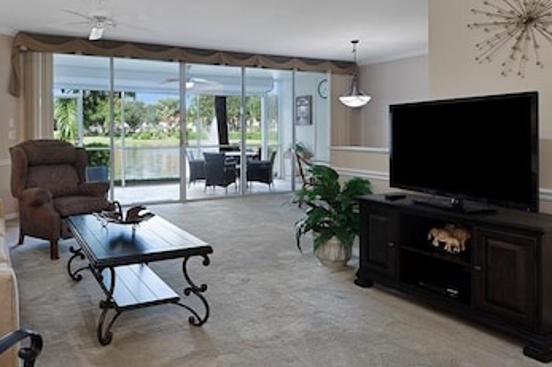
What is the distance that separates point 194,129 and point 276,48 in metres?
1.95

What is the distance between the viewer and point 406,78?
8265mm

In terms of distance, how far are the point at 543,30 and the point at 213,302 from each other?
9.10 ft

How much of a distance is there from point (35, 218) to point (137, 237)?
5.88 feet

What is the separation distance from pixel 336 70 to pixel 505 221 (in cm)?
629

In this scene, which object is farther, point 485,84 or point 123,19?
point 123,19

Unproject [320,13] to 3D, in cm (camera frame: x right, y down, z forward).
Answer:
(49, -199, 520)

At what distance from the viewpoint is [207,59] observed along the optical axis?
705 centimetres

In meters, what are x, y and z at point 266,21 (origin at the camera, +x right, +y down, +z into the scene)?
(-0.14, -2.02, 5.45)

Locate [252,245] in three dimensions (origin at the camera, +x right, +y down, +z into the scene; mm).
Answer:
(-288, 634, 4814)

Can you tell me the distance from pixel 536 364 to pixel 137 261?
7.12ft

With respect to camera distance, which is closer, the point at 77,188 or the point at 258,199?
the point at 77,188

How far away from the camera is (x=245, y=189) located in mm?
8157

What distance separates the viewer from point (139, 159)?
753 cm

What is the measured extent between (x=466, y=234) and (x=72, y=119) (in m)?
5.57

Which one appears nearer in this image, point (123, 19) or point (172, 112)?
point (123, 19)

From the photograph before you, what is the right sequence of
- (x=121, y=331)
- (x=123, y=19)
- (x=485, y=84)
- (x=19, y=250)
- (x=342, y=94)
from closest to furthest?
(x=121, y=331) → (x=485, y=84) → (x=19, y=250) → (x=123, y=19) → (x=342, y=94)

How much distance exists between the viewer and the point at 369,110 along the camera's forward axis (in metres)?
8.95

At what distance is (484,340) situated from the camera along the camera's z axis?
9.69 feet

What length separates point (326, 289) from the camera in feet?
11.9

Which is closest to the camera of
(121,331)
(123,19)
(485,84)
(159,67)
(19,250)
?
(121,331)

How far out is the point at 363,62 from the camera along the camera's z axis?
29.0ft

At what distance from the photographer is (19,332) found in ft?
4.58
